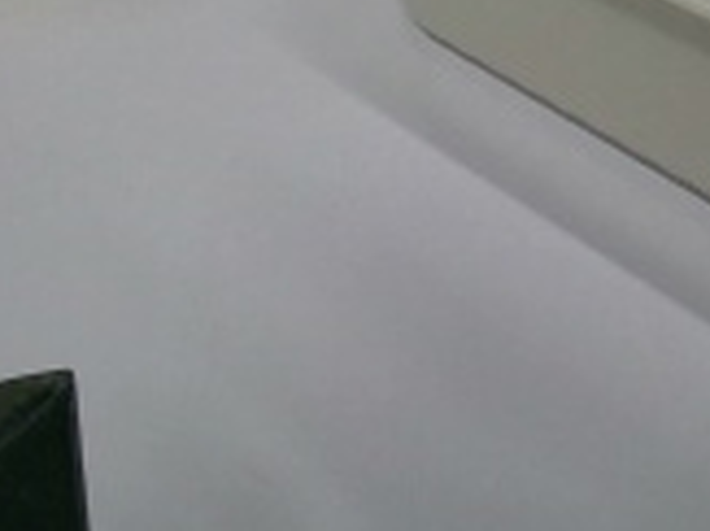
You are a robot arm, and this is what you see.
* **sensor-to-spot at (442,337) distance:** 0.144 m
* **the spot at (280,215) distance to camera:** 0.163 m
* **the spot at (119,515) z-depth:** 0.133 m
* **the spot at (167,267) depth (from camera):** 0.159 m
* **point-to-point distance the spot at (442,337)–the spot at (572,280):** 0.023 m
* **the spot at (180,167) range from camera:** 0.173 m
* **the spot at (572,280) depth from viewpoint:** 0.147 m
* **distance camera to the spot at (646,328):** 0.140 m
